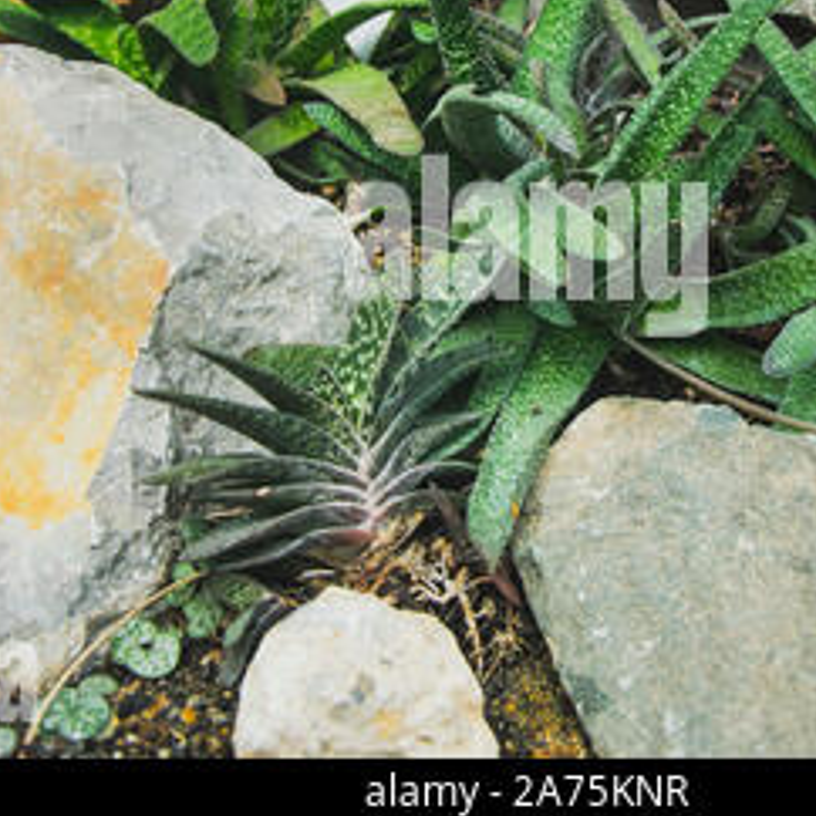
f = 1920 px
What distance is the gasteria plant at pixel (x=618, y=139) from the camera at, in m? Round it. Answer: 0.89m
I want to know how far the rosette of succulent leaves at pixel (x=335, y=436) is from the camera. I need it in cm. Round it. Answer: 84cm
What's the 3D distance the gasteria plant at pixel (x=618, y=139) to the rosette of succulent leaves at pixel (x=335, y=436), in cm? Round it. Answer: 19cm
